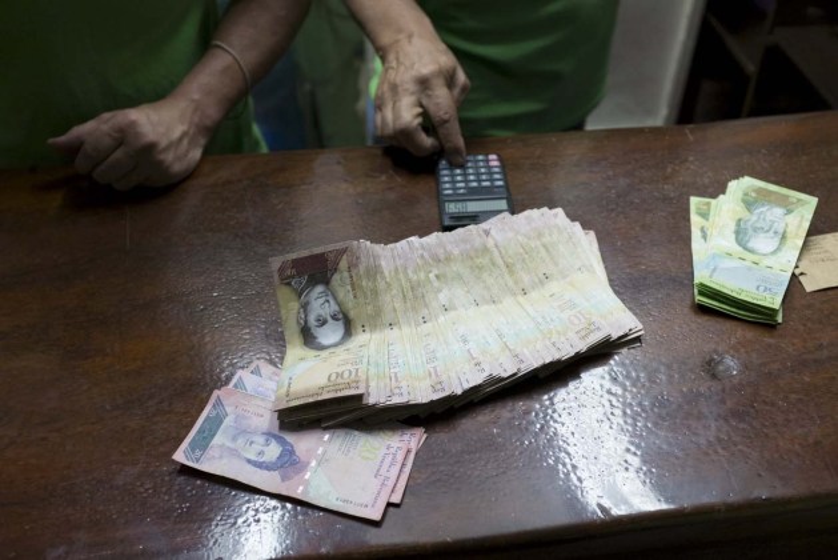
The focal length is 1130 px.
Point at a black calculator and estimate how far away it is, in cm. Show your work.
Pixel: (472, 191)
Edges: (440, 216), (502, 167)
Size in pixels = sqrt((502 - 440)^2 + (216 - 167)^2) = 79 px
True size: about 6.8 cm
Depth = focal length * true size / size in pixels = 1130 * 6.8 / 79 = 97.3 cm
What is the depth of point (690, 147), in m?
1.01
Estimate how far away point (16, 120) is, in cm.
103.4
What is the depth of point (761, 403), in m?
0.80
